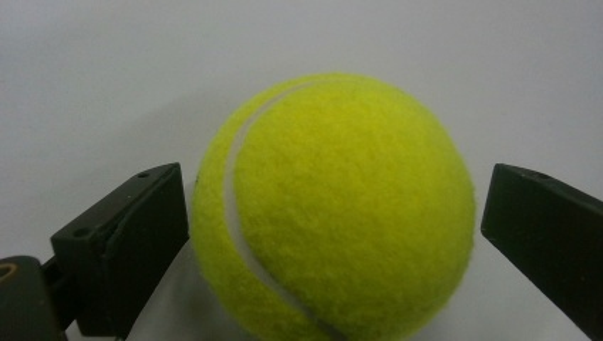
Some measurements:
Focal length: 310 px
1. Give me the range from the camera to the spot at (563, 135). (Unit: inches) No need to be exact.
6
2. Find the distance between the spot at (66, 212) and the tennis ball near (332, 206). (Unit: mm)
92
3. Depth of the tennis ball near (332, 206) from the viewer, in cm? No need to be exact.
5
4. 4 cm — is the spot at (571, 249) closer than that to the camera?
no
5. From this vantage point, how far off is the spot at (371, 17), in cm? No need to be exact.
15
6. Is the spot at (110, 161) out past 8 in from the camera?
no
